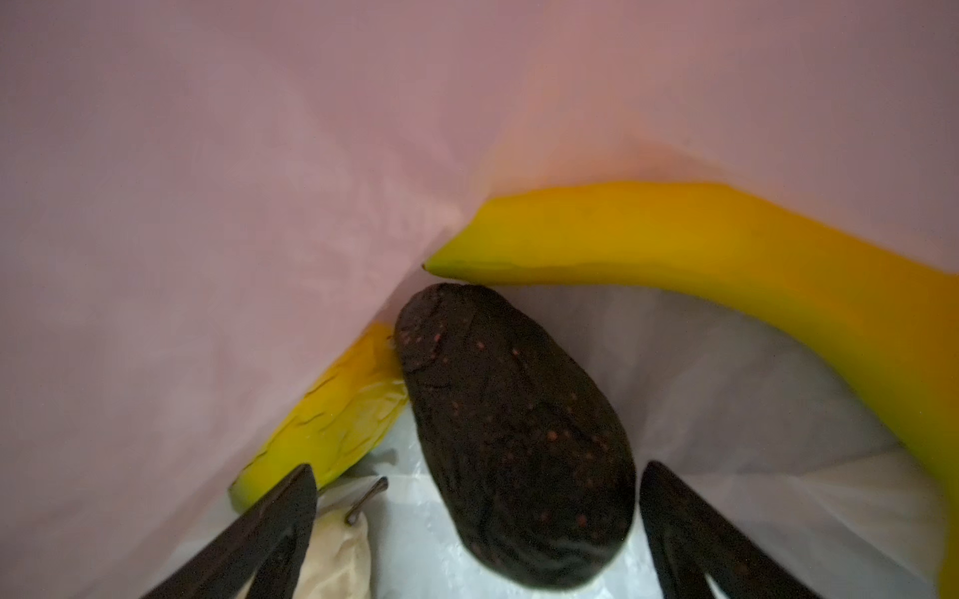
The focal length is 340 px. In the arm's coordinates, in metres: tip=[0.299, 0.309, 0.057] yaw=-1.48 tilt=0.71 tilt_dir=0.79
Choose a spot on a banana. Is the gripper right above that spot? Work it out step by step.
Banana: at (337, 423)
Spot straight below the gripper: (470, 482)
Gap right in the picture ≈ -0.064 m
Gap up in the picture ≈ 0.004 m
Picture right, in the arm's axes = (cos(yaw), sin(yaw)) = (cos(-1.48), sin(-1.48)) = (0.091, -0.996)
Picture up, in the arm's axes = (-sin(yaw), cos(yaw)) = (0.996, 0.091)
Move = gap right × picture right + gap up × picture up = -0.064 × (0.091, -0.996) + 0.004 × (0.996, 0.091) = (-0.002, 0.064) m
Target = tip + move = (0.299, 0.309) + (-0.002, 0.064) = (0.297, 0.373) m
Length of the move = √((-0.002)² + 0.064²) = 0.064 m
Lined up (within 0.02 m)? 0.064 ≥ 0.02, so no
